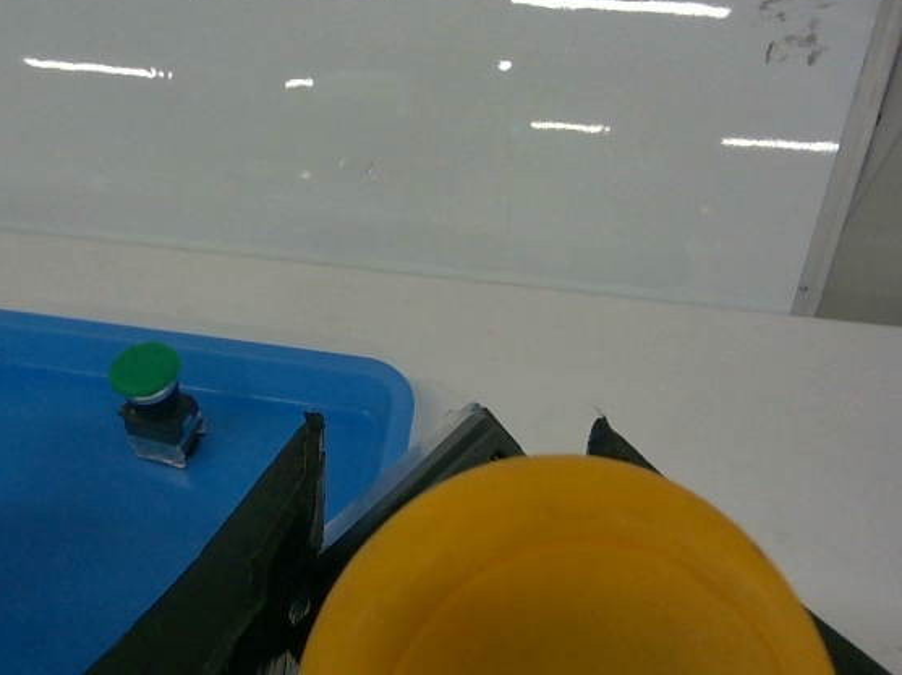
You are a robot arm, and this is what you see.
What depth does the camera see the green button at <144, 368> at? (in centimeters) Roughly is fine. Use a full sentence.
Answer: Measured from the camera, the green button at <144, 368> is 36 centimeters away.
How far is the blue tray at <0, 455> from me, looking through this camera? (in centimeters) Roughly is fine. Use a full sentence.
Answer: The camera is separated from the blue tray at <0, 455> by 40 centimeters.
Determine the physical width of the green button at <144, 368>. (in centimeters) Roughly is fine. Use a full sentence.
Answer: The estimated width of the green button at <144, 368> is 4 centimeters.
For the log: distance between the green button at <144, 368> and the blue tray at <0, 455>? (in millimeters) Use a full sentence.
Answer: The distance separating the green button at <144, 368> and the blue tray at <0, 455> is roughly 129 millimeters.
